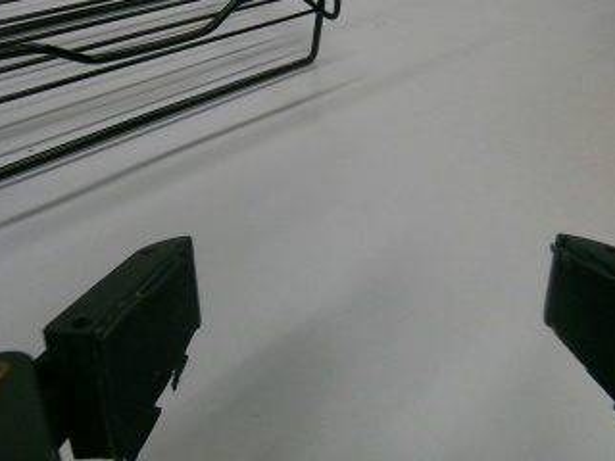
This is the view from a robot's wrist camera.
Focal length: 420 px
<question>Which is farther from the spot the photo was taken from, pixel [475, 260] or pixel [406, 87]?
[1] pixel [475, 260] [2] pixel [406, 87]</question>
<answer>[2] pixel [406, 87]</answer>
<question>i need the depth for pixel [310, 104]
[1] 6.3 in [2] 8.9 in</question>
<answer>[2] 8.9 in</answer>
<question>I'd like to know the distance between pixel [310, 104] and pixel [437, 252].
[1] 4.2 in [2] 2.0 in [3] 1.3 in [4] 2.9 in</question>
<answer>[1] 4.2 in</answer>
